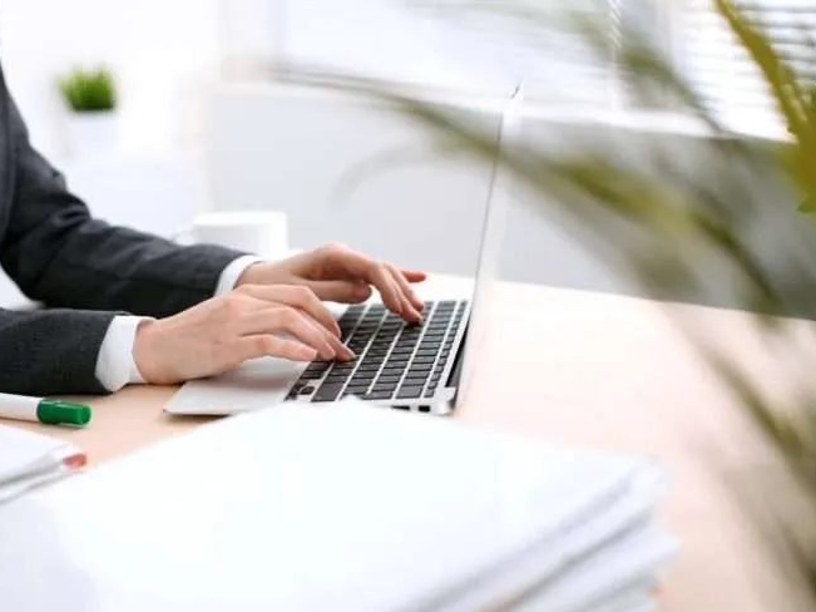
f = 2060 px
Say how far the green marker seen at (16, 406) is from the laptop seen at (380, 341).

~298 mm

